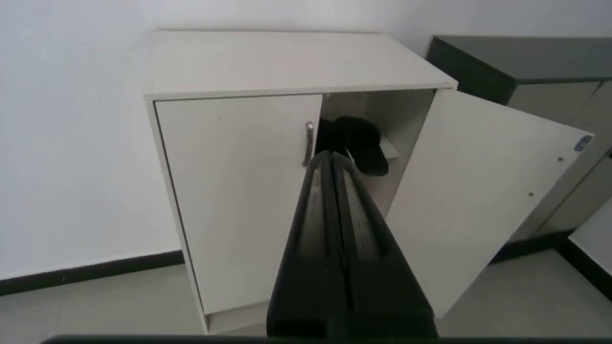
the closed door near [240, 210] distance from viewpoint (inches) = 21
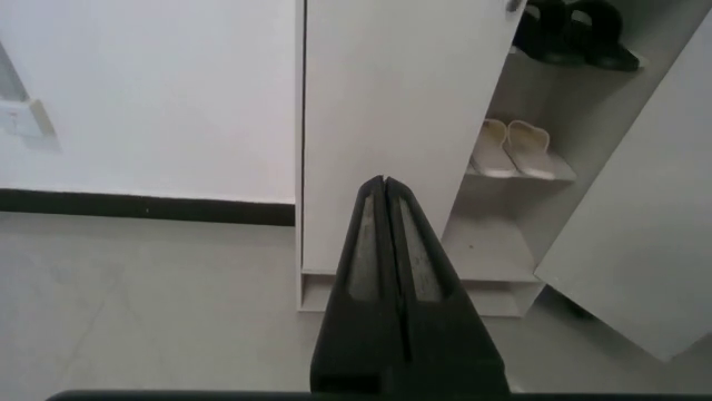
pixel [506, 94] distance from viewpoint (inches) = 27
